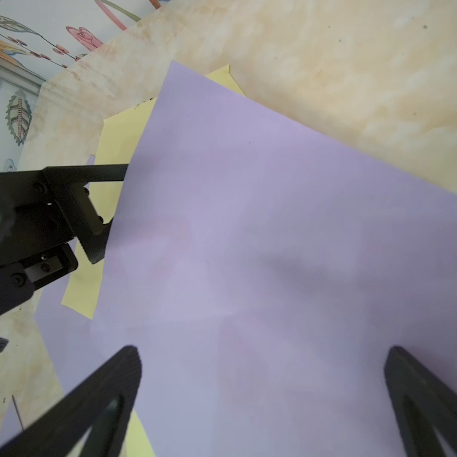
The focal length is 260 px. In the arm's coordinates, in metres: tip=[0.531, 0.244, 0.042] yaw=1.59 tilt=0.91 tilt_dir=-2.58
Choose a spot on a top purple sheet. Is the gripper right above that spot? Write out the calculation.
Top purple sheet: pixel (290, 258)
Spot straight below the gripper: (293, 355)
Gap right in the picture ≈ 0.001 m
Gap up in the picture ≈ 0.040 m
Picture right, in the arm's axes = (cos(yaw), sin(yaw)) = (cos(1.59), sin(1.59)) = (-0.019, 1.000)
Picture up, in the arm's axes = (-sin(yaw), cos(yaw)) = (-1.000, -0.019)
Move = gap right × picture right + gap up × picture up = 0.001 × (-0.019, 1.000) + 0.040 × (-1.000, -0.019) = (-0.040, 0.000) m
Target = tip + move = (0.531, 0.244) + (-0.040, 0.000) = (0.491, 0.244) m
Distance to move = √((-0.040)² + 0.000²) = 0.040 m
Lined up (within 0.02 m)? 0.040 ≥ 0.02, so no
